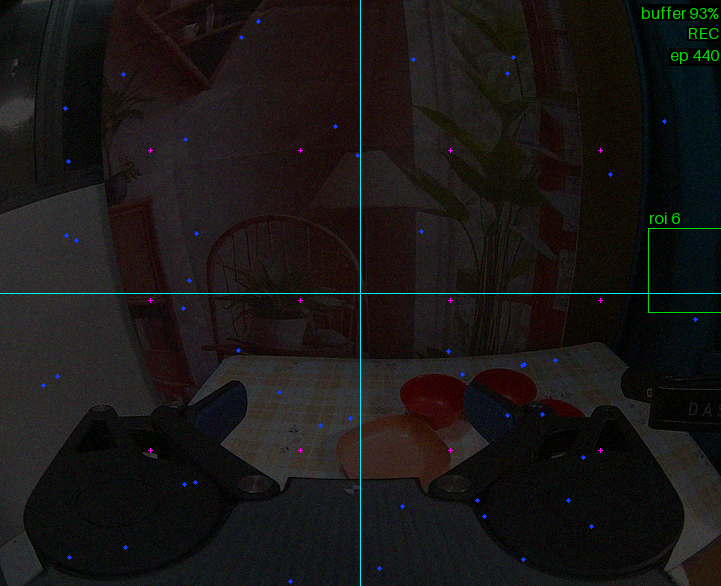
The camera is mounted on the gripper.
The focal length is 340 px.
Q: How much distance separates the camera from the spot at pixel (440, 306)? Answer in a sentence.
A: Along the camera's viewing axis, the spot at pixel (440, 306) is 76.8 cm out.
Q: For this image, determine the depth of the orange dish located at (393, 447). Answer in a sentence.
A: The range from the camera to the orange dish located at (393, 447) is 48.4 cm.
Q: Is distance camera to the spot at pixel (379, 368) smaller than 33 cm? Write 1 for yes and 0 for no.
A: 0
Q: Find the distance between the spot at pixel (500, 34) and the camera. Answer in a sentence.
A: The camera sees the spot at pixel (500, 34) at a depth of 50.1 cm.
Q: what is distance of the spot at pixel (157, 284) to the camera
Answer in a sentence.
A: The camera is separated from the spot at pixel (157, 284) by 84.0 cm.
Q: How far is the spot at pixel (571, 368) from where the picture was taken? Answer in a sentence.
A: The estimated depth of the spot at pixel (571, 368) from the camera is 61.9 cm.
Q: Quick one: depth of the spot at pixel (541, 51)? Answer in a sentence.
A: In this image, the depth of the spot at pixel (541, 51) is roughly 49.6 cm.
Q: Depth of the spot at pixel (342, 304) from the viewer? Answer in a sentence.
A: The spot at pixel (342, 304) appears at a camera distance of 79.7 cm.
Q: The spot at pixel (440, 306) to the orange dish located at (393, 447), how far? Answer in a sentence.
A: Taking depth into account, the spot at pixel (440, 306) and the orange dish located at (393, 447) are 38.4 cm apart.
